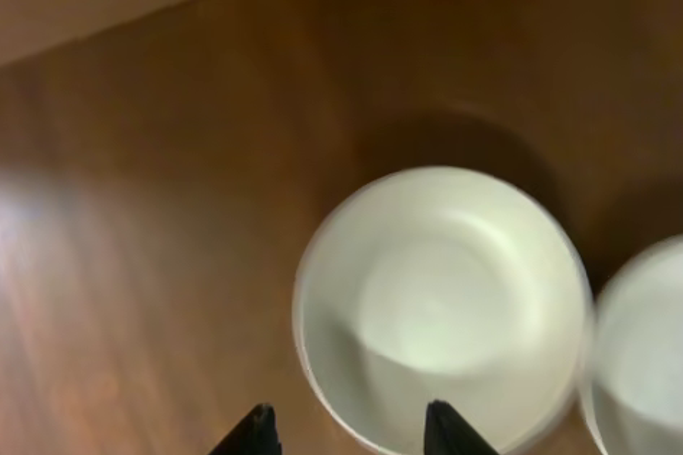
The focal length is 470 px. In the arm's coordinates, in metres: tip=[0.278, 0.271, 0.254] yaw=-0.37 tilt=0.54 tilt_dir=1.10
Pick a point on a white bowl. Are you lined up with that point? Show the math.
White bowl: at (444, 305)
Where the gripper would land: (335, 333)
Offset right in the image: about 0.084 m
Offset up in the image: about 0.022 m
Image right, in the arm's axes = (cos(yaw), sin(yaw)) = (cos(-0.37), sin(-0.37)) = (0.932, -0.362)
Image up, in the arm's axes = (-sin(yaw), cos(yaw)) = (0.362, 0.932)
Move = offset right * image right + offset up * image up = 0.084 * (0.932, -0.362) + 0.022 * (0.362, 0.932) = (0.086, -0.010) m
Target = tip + move = (0.278, 0.271) + (0.086, -0.010) = (0.364, 0.261) m
Distance to move = sqrt(0.086^2 + (-0.010)^2) = 0.087 m
Lined up (within 0.02 m)? 0.087 >= 0.02, so no
